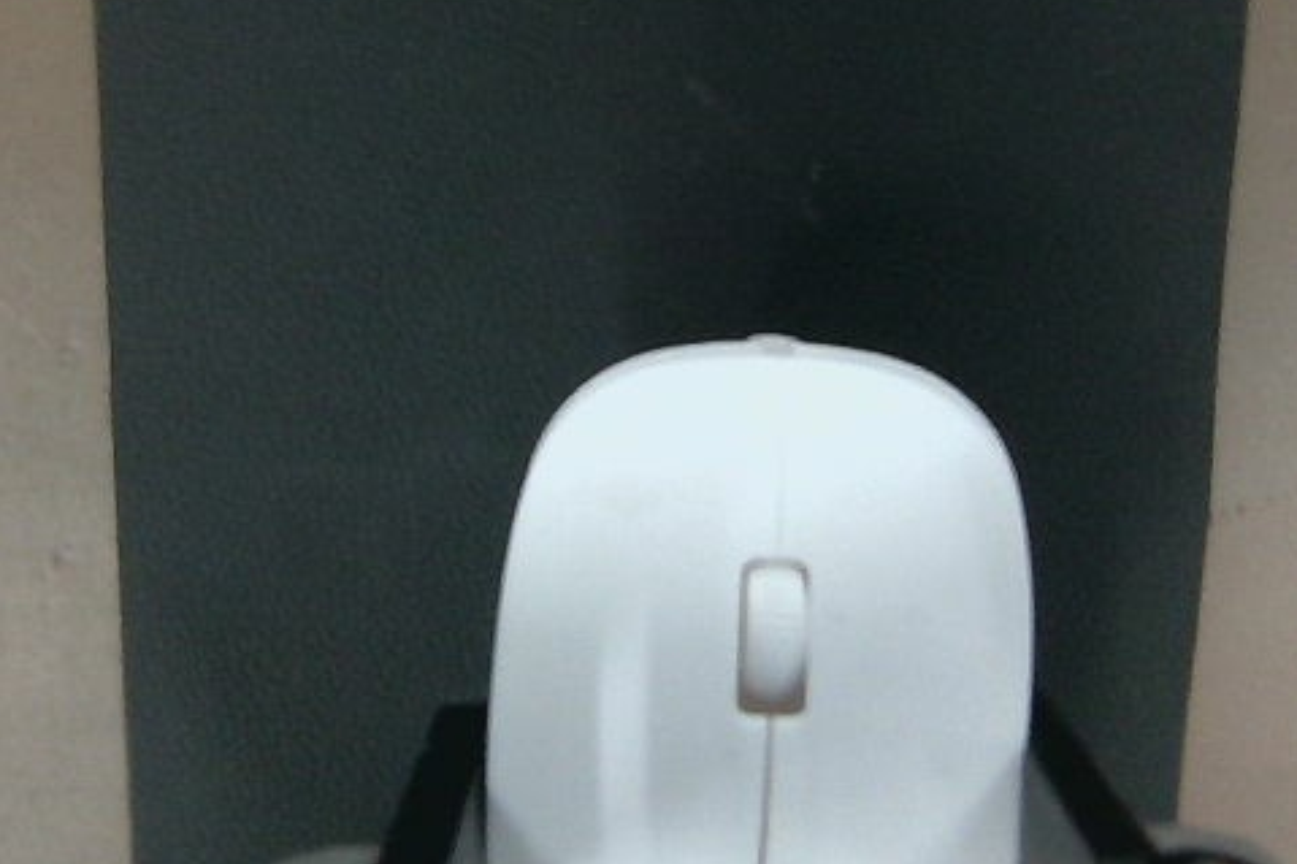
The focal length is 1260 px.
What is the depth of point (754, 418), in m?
0.137
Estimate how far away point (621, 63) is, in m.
0.178
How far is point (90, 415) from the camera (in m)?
0.183
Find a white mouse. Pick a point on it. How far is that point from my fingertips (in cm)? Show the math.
Where the fingertips would meet: pixel (737, 759), depth ≈ 16.0 cm
White mouse: pixel (762, 692), depth ≈ 13.6 cm
Forward = object depth - fingertip depth = 13.6 - 16.0 = -2.4 cm
Right of the fingertips ≈ 0.1 cm
Down from the fingertips ≈ -1.6 cm
Straight-line distance = √(forward² + right² + down²) = √((-2.4)² + 0.1² + (-1.6)²) = 2.9 cm
